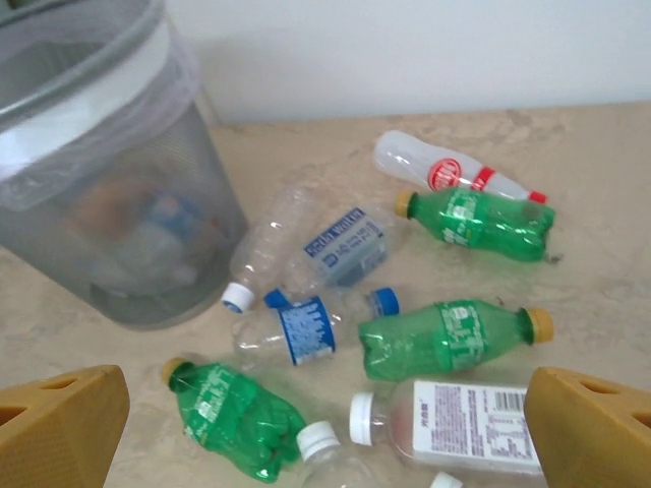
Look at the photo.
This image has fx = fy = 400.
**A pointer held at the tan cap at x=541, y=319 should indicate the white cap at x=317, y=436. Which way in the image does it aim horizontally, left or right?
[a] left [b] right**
[a]

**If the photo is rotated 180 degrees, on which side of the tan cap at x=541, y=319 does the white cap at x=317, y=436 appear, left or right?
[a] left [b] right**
[b]

